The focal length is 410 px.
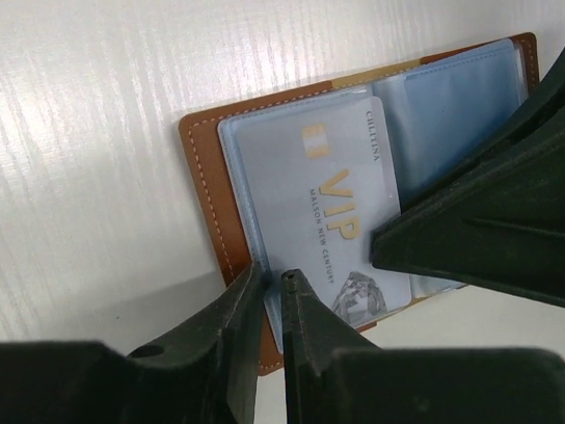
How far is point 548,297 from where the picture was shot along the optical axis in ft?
0.438

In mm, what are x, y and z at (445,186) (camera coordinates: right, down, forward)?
(63, -10, 156)

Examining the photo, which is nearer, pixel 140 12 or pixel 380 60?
pixel 140 12

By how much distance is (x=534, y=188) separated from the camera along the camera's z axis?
128mm

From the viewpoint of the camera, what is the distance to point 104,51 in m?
0.131

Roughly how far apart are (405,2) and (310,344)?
14.9 centimetres

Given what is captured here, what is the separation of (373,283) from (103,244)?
4.03 inches

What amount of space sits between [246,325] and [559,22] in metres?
0.210

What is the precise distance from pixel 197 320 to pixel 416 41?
0.145 meters

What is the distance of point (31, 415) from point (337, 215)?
0.419 feet

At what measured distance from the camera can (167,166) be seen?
0.141m

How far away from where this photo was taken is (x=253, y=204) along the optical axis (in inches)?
5.63

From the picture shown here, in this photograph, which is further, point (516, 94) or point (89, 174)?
point (516, 94)

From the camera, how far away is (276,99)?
5.66 inches

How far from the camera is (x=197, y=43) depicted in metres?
0.140

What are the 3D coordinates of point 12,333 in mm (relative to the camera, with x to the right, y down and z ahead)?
(-87, 39, 130)

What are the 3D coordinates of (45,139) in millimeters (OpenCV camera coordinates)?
(-74, -22, 127)

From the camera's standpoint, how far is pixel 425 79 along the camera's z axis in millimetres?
157

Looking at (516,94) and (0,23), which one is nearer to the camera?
(0,23)

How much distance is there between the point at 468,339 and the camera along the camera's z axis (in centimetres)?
20.4

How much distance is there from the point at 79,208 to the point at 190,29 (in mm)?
70
